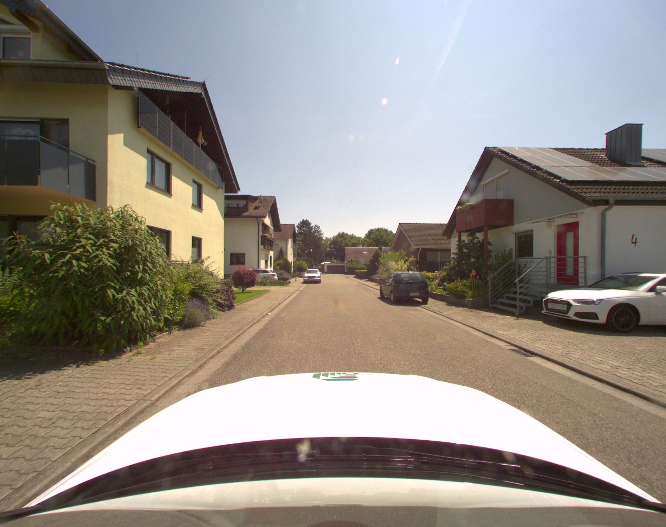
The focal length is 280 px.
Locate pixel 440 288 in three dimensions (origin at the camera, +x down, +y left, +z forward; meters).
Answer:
(1.30, -5.65, 14.93)

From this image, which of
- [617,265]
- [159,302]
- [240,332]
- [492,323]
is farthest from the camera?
[617,265]

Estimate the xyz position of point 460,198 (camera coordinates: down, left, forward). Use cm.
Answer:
(-376, -745, 1664)

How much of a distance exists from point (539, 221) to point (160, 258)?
12.8 metres

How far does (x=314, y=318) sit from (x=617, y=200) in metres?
9.98

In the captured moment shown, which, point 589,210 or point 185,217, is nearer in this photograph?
point 589,210

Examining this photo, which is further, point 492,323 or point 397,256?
point 397,256

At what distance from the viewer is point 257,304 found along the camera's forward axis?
37.2 ft

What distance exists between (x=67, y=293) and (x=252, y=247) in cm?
2385

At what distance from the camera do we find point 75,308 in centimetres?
456

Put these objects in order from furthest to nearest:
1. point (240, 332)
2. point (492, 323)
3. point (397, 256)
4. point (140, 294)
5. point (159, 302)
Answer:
1. point (397, 256)
2. point (492, 323)
3. point (240, 332)
4. point (159, 302)
5. point (140, 294)

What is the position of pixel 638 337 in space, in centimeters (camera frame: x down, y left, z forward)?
(156, -653, 608)

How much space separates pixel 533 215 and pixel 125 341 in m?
13.8

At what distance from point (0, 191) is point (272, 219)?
94.6ft

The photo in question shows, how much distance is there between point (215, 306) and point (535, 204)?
12602 millimetres

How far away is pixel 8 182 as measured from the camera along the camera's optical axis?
6.56 meters

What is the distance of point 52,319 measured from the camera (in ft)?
14.5

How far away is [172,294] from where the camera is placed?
19.2 feet

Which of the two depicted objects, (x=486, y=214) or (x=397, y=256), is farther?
(x=397, y=256)

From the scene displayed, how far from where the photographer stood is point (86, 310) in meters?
4.92

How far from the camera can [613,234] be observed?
8999mm

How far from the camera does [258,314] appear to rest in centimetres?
903

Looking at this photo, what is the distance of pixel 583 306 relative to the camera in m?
6.98
